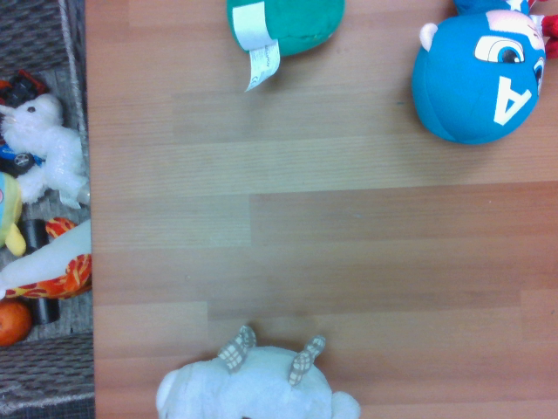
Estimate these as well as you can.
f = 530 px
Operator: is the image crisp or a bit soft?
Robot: a bit soft and grainy
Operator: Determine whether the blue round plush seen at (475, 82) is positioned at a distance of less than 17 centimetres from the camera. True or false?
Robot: False.
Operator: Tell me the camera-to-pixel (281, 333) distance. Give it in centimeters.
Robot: 42
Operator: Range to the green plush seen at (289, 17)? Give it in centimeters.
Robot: 41
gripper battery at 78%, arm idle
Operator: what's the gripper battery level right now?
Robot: The gripper battery is at 78%.
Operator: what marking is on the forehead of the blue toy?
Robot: a white letter A
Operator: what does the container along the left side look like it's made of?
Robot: grey woven wicker
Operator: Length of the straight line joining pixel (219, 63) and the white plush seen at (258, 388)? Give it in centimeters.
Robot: 26
